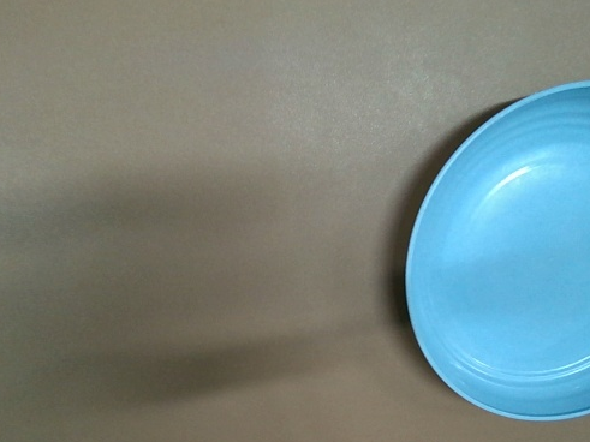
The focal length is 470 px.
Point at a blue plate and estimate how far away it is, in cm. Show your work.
Pixel: (543, 287)
Opposite edges: (546, 90), (546, 419)
Size in pixels = 419 - 90 = 329 px
Actual size ~ 19.3 cm
Depth = focal length * actual size / size in pixels = 470 * 19.3 / 329 = 27.6 cm
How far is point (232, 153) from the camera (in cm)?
25.5
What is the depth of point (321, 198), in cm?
26.6
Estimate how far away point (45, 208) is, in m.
0.25
